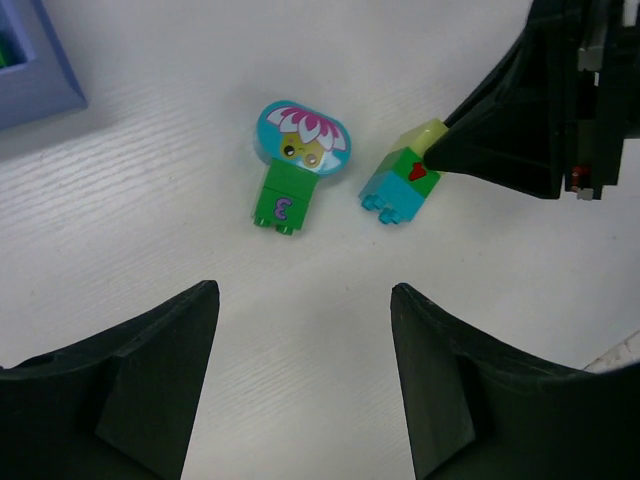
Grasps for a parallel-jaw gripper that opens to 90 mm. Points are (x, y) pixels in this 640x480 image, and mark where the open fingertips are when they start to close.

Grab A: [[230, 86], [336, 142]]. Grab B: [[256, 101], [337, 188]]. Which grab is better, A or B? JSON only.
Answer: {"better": "B", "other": "finger_hits_object"}

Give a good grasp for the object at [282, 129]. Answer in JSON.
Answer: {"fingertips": [[234, 141], [342, 188]]}

